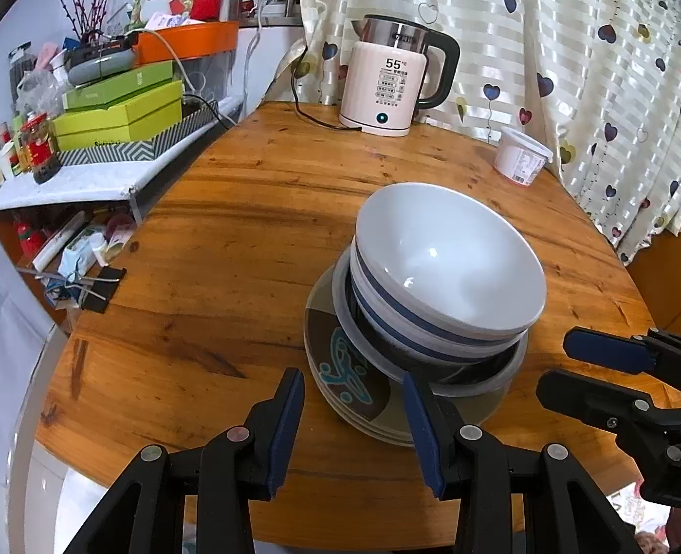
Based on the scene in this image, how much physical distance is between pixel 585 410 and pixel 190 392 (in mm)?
220

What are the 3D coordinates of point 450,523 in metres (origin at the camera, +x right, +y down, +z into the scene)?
(0.069, 0.153, 0.130)

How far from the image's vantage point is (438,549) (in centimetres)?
12.0

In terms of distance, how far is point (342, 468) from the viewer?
6.03 inches

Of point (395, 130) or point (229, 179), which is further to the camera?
point (395, 130)

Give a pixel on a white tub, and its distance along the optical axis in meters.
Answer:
(521, 156), 0.452 meters

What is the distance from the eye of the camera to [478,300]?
0.16 metres

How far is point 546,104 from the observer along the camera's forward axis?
0.52 m

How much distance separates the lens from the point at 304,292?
0.792ft

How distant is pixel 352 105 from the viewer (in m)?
0.50

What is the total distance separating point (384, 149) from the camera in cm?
47.0

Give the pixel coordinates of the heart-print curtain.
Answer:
(597, 71)

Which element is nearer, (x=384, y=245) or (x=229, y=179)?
(x=384, y=245)

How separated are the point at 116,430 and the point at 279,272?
0.18 metres

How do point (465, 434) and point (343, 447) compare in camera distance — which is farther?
point (343, 447)

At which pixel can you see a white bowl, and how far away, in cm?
(450,261), 18.0 cm

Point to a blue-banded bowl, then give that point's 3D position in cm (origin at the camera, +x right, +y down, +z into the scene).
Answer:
(397,322), at (2.5, 2.0, 12.7)

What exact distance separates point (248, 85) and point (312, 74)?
17.3cm

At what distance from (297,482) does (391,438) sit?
62 mm

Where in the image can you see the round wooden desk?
(217, 246)

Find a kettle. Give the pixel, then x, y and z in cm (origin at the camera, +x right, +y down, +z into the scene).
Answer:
(392, 83), at (8.8, -34.5, 44.6)

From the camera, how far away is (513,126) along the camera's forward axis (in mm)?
649

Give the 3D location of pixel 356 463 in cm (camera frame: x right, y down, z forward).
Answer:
(0.9, 11.3, 15.6)
